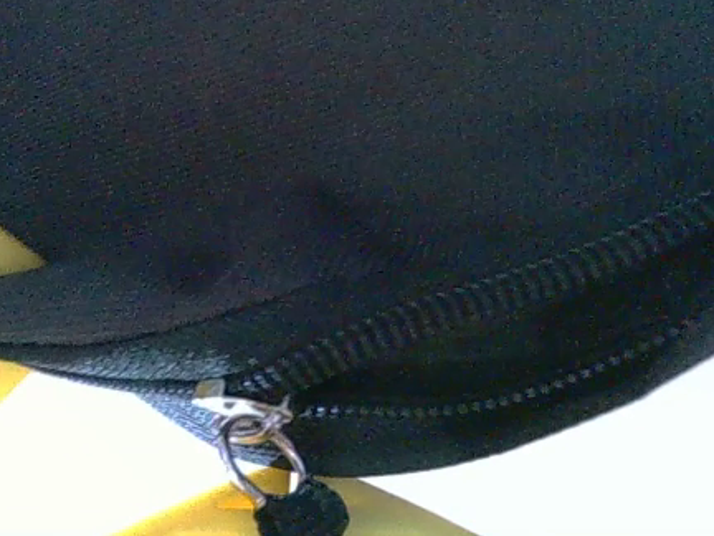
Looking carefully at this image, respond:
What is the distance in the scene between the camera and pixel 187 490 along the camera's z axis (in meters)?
0.224

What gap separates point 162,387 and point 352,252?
0.045 metres

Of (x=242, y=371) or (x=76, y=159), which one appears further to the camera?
(x=76, y=159)

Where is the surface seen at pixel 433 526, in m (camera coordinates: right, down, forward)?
(0.008, 0.029, 0.074)

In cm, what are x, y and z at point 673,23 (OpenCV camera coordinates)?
(5.9, -4.6, 12.9)

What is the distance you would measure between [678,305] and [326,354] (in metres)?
0.059

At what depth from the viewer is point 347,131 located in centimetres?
13.6

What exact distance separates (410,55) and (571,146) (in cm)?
3.6

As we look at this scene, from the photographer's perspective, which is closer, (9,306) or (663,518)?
(9,306)

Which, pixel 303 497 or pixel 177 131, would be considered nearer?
pixel 303 497

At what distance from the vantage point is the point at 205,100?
0.470 feet

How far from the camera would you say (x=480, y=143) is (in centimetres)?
13.0

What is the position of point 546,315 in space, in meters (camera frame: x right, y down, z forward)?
(0.030, 0.008, 0.107)

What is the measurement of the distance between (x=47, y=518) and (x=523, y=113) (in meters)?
0.247

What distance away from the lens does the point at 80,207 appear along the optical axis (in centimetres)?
14.3

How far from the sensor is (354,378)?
0.101m

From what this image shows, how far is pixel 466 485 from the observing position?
0.186m

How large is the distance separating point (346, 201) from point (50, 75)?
0.267ft

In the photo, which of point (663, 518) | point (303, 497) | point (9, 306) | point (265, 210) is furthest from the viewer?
point (663, 518)

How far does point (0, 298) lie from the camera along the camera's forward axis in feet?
0.350

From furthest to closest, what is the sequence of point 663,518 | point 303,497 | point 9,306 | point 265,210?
point 663,518 → point 265,210 → point 9,306 → point 303,497

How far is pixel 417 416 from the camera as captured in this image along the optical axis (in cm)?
10.2
